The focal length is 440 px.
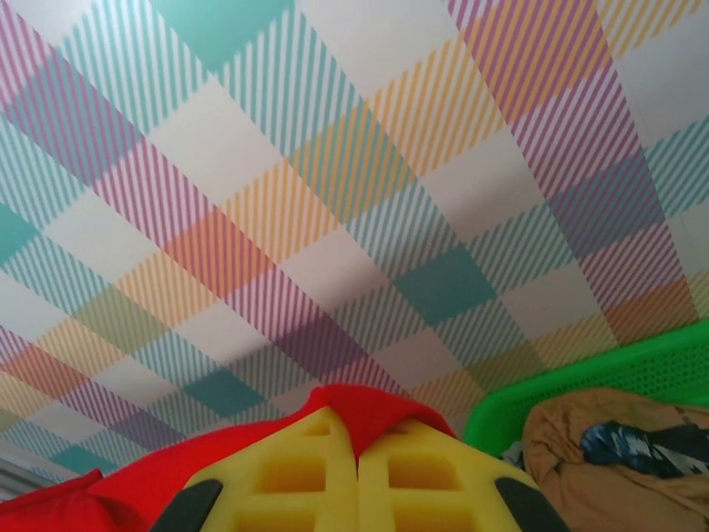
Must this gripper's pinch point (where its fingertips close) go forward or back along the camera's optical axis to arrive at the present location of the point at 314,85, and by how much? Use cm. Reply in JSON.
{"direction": "forward", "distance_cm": 26.1}

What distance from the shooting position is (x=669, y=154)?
0.38 meters

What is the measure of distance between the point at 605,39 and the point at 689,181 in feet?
0.55

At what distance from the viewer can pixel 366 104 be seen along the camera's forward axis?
14.28 inches

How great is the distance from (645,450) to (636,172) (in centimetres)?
31.3

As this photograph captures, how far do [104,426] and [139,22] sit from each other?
59.8 cm

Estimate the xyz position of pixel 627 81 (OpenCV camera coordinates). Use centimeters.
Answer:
(22.3, -14.9, 34.5)

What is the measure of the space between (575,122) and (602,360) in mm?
309

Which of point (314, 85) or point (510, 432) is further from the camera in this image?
point (510, 432)

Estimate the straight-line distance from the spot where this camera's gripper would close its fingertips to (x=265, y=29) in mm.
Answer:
327

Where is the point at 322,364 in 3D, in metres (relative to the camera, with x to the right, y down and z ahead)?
(-0.034, 0.126, 0.567)

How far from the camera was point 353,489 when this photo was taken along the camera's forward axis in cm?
6.1

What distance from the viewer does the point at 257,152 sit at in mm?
391

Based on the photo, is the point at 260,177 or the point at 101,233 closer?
the point at 260,177

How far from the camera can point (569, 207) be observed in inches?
16.40

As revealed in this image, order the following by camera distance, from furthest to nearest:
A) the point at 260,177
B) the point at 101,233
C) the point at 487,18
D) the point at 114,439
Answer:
the point at 114,439, the point at 101,233, the point at 260,177, the point at 487,18

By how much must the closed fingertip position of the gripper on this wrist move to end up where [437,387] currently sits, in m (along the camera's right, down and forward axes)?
(0.117, 0.127, 0.496)

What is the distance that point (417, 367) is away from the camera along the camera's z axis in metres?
0.57

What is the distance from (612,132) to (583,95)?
0.05 m

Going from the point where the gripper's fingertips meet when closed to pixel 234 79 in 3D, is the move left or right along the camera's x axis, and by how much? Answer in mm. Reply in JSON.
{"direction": "left", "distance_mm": 95}

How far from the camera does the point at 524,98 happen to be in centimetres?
35.6

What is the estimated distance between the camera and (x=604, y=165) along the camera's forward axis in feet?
1.28

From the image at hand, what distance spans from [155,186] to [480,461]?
41.8 centimetres

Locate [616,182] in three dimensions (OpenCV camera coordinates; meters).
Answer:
(0.247, -0.079, 0.399)

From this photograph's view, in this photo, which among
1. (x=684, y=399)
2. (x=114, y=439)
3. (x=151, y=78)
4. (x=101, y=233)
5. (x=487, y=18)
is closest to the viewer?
(x=487, y=18)

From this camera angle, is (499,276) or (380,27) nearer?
(380,27)

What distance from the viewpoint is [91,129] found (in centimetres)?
38.2
